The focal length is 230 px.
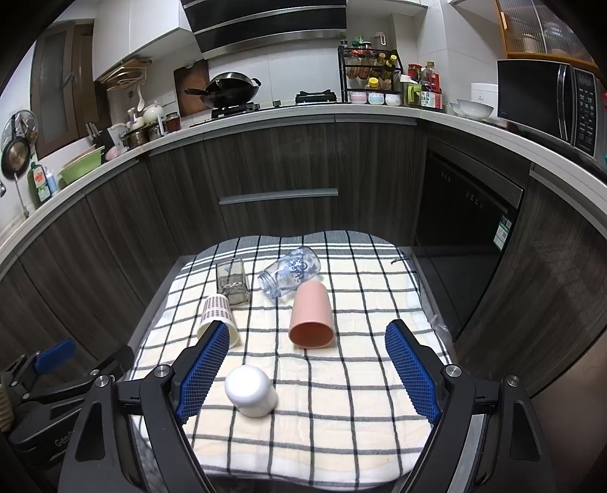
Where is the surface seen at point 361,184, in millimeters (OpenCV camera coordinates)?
(252, -352, 1019)

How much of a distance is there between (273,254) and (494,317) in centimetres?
64.0

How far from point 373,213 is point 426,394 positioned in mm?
1116

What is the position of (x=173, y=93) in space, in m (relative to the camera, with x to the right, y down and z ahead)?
(-0.952, -1.195, 1.145)

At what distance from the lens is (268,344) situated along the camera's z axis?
1.287ft

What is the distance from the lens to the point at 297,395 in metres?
0.313

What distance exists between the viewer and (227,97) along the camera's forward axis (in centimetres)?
94.3

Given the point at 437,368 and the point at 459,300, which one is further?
the point at 459,300

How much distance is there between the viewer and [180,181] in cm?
103.0

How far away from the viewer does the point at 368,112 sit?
79.4 centimetres

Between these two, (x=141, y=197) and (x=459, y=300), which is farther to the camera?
(x=141, y=197)

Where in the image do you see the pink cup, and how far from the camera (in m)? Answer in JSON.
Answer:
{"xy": [312, 315], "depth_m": 0.350}

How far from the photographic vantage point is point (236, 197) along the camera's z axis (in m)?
1.090

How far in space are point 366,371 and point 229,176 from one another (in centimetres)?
101.0

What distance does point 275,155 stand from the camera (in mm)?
955

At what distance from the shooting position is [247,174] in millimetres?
1016

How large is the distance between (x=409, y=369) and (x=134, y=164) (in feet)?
4.306

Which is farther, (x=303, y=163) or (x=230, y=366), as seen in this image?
(x=303, y=163)
